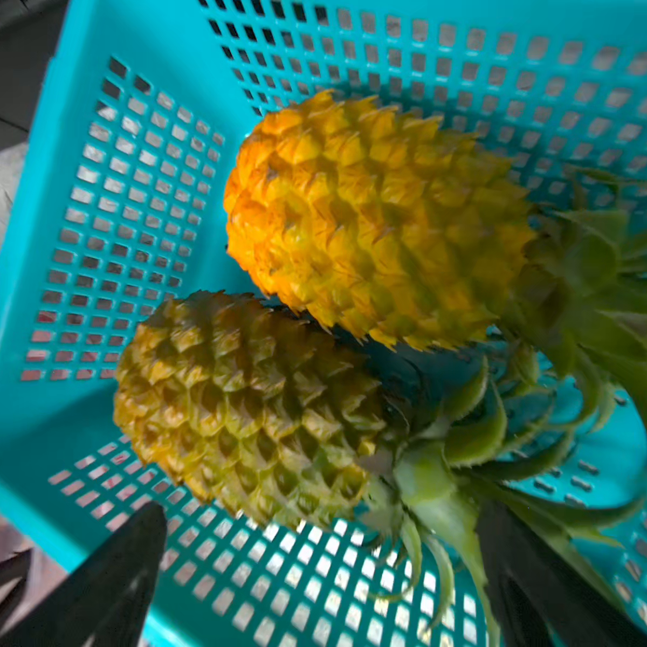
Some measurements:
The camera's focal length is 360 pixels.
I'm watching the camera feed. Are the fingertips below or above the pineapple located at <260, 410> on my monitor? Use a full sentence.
In the photo, the fingertips are below the pineapple located at <260, 410>.

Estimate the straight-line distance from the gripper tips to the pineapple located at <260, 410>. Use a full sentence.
The gap from the gripper tips to the pineapple located at <260, 410> is around 6.3 cm.

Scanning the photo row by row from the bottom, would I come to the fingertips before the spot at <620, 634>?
No.

